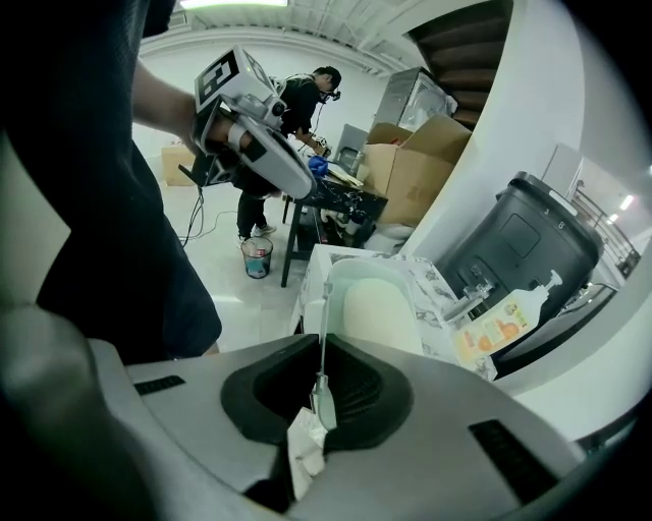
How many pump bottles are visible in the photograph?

There is one pump bottle visible.

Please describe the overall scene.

The scene is a bright indoor workspace with white walls and a pale floor, viewed through a wide-angle lens mounted on a gripper. A small basin with a faucet and a pump bottle sits just beyond the gripper, while a person in dark clothing at the left has a device with a black-and-white square marker at the hand. In the background, another person in black wearing a cap stands by a dark table near an open cardboard box.

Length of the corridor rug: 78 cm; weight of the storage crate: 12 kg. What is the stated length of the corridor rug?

It is 78 cm.

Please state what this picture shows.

The picture shows a fisheye view from a gripper holding a slender tool with a white piece of material near a small basin, with people working in a bright room behind it.

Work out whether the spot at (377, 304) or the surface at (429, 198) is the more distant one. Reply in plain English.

The surface at (429, 198), by depth.

